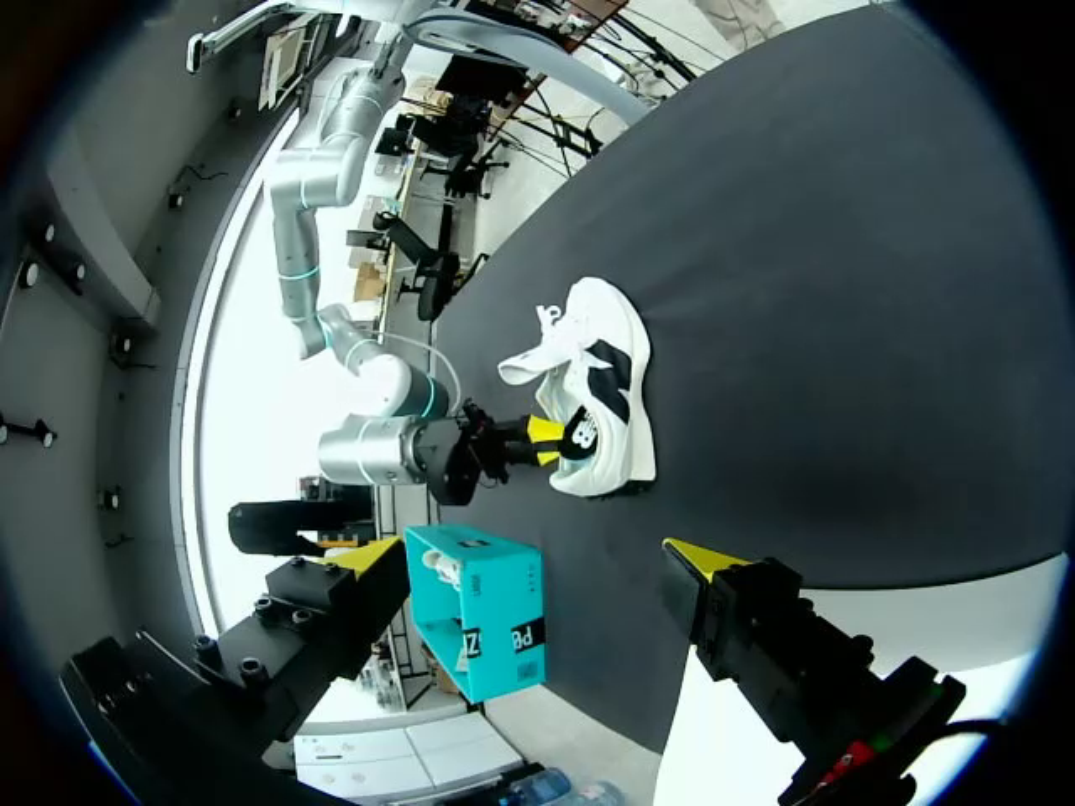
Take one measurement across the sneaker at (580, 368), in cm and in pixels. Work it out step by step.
True span ≈ 25.0 cm
Endpoints: (551, 306), (633, 481)
Span in pixels = √((633 - 551)² + (481 - 306)²) = 193 px
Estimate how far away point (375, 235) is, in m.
2.90
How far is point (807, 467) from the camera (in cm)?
25.0
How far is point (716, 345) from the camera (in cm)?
34.3
